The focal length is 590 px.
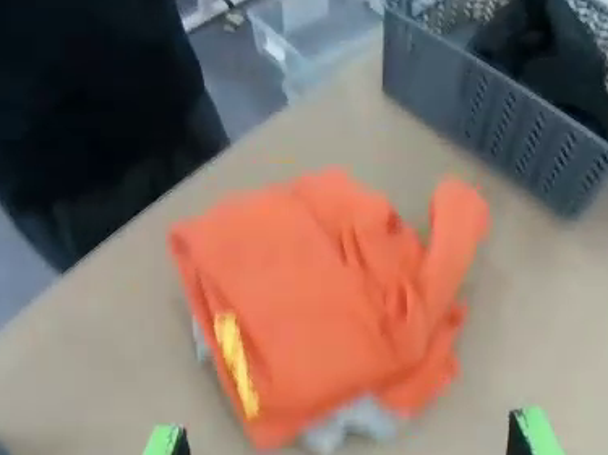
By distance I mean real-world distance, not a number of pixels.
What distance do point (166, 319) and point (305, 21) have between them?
176.0 cm

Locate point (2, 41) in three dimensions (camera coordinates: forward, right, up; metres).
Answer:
(0.560, -0.330, 0.203)

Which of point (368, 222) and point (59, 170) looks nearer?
point (368, 222)

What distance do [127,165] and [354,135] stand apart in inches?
12.90

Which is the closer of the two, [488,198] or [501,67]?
[501,67]

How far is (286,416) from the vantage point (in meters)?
0.43

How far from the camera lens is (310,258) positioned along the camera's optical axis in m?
0.44

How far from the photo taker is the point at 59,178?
2.421 feet

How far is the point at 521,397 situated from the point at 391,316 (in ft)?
0.53

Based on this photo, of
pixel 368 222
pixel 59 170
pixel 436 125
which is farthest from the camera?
pixel 59 170

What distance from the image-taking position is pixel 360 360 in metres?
0.42

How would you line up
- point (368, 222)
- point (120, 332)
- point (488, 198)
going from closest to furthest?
point (368, 222)
point (120, 332)
point (488, 198)

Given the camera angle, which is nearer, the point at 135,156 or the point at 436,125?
the point at 436,125

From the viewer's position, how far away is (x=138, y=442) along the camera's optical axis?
18.24 inches

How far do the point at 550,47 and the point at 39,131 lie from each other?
58.7cm

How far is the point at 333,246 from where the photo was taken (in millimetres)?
443

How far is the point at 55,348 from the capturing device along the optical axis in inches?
20.05

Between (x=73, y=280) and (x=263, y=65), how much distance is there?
155.2 cm

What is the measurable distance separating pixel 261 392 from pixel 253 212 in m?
0.14

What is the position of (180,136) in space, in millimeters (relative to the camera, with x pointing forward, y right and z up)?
(809, -174, 128)

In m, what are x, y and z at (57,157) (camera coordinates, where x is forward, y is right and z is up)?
(0.707, -0.317, 0.090)

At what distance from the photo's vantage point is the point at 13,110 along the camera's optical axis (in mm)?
628

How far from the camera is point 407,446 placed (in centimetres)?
46.0
